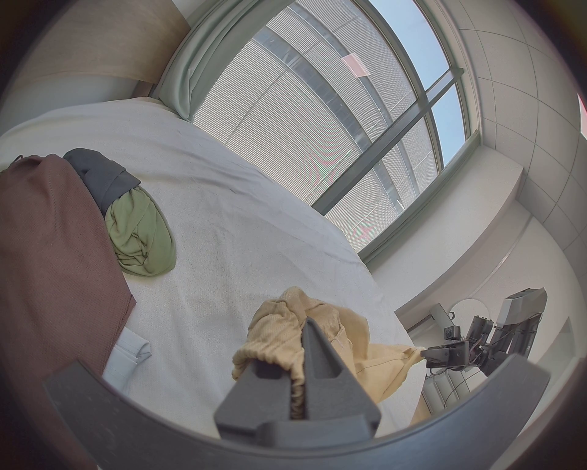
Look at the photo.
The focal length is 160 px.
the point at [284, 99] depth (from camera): 34.8in
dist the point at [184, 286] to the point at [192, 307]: 1.3in
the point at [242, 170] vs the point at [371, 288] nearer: the point at [242, 170]
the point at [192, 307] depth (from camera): 7.3in
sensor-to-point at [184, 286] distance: 7.8in
